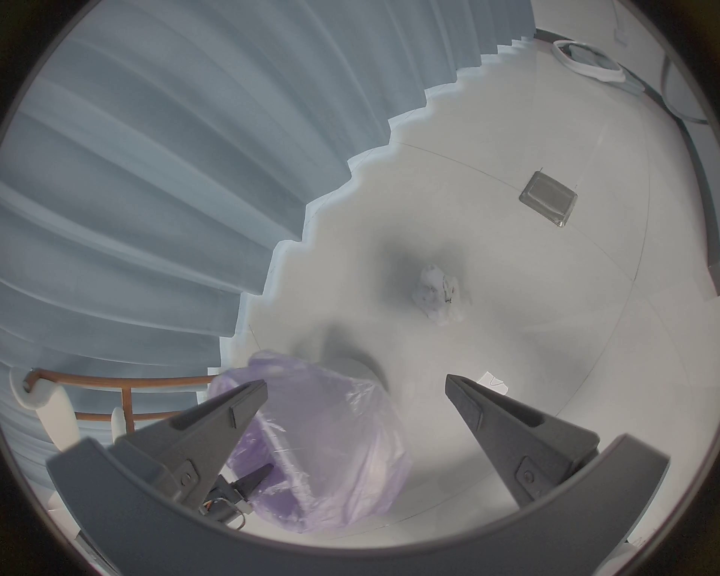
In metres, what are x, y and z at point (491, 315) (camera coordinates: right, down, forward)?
(0.252, 0.054, 0.322)

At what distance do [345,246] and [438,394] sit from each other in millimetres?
412

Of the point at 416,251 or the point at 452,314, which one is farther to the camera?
the point at 416,251

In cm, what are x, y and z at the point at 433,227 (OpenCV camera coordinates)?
(16.9, -13.8, 41.4)

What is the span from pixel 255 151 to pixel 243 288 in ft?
1.231

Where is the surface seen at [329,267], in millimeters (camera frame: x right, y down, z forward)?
(-81, -56, 522)

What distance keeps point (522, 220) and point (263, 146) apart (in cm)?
61.2

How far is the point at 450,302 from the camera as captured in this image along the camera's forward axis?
30.3 centimetres

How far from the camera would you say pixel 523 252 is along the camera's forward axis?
31.4 cm

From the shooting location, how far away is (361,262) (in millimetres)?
478

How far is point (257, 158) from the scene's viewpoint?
0.396 m

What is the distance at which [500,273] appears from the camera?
1.081 ft

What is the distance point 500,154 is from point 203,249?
79.9 cm

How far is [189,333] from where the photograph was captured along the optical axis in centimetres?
54.8

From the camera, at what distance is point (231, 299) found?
23.71 inches

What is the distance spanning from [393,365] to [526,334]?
27.1cm

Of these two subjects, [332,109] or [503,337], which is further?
[332,109]

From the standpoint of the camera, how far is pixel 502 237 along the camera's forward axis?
339 mm

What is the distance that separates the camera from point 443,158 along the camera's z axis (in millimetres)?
439

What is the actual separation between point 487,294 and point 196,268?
0.653 metres
